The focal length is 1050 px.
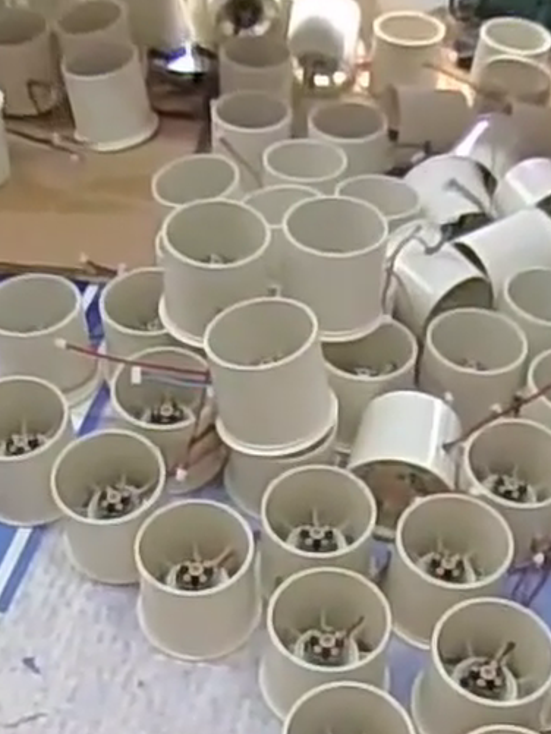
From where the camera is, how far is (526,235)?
605 mm

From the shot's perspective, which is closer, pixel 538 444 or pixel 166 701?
pixel 166 701

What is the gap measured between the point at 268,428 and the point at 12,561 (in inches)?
5.47

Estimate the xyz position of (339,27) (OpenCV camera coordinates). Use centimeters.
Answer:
(4.5, -23.6, 78.5)

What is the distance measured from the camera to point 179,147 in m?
0.754

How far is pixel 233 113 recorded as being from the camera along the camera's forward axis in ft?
2.312

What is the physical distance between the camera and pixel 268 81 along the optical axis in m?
0.769

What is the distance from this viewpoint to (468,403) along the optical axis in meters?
0.542

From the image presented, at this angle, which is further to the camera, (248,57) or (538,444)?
(248,57)

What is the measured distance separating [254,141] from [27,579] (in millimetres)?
338

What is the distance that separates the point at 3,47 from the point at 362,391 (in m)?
0.412

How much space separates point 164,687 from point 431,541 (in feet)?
0.460

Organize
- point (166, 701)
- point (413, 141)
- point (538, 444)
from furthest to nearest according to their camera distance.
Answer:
1. point (413, 141)
2. point (538, 444)
3. point (166, 701)

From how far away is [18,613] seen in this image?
0.475 meters

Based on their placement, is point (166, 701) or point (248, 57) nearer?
point (166, 701)

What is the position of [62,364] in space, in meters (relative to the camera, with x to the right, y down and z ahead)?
(-0.110, -0.001, 0.552)

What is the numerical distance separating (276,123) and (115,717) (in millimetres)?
414

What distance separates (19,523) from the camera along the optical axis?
510 mm

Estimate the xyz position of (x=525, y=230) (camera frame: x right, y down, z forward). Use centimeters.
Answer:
(14.0, -7.5, 60.7)

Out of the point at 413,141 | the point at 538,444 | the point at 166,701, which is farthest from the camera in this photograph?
the point at 413,141

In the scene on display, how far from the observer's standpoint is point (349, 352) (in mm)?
566

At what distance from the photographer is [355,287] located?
538 millimetres

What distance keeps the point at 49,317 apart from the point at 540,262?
26.8cm
